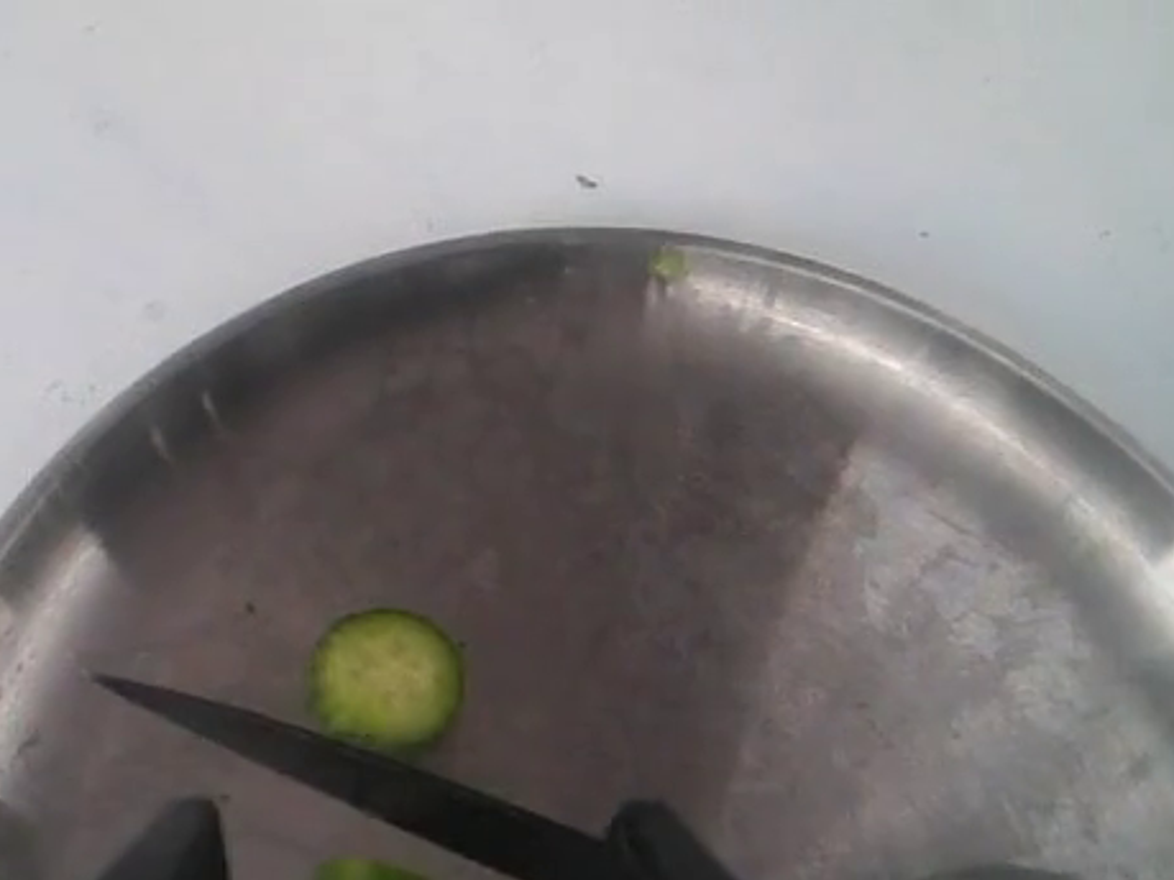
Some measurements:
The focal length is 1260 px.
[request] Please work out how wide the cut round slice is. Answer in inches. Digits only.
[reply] 1.0
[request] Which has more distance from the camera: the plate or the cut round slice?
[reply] plate
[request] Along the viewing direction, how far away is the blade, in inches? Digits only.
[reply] 8.1
